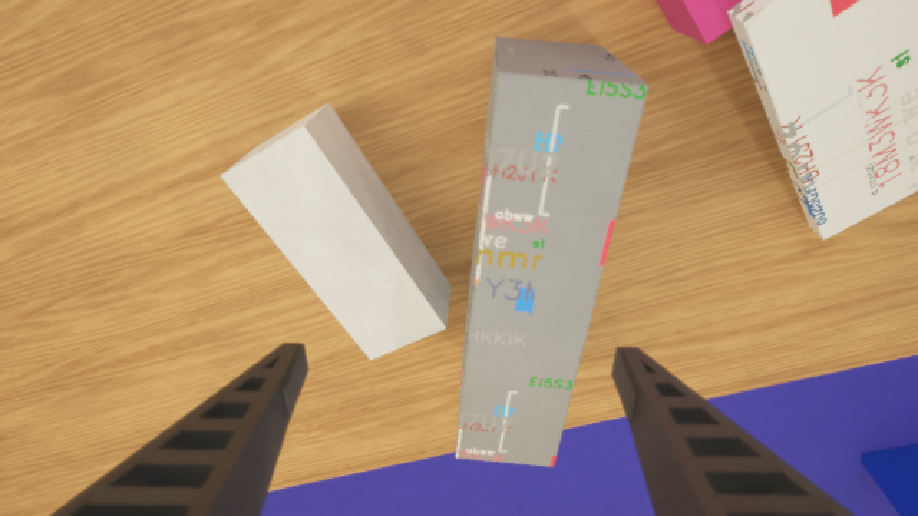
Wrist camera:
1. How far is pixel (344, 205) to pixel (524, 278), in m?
0.089
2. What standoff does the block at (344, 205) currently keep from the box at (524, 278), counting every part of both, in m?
0.010
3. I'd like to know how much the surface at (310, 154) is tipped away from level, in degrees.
1
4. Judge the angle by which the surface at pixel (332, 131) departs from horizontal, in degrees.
90
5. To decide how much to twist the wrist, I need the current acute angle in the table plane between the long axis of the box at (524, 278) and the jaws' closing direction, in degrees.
86
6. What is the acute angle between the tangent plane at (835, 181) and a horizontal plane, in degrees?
18
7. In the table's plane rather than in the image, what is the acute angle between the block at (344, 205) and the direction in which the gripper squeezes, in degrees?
60
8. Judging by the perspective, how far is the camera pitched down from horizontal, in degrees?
60
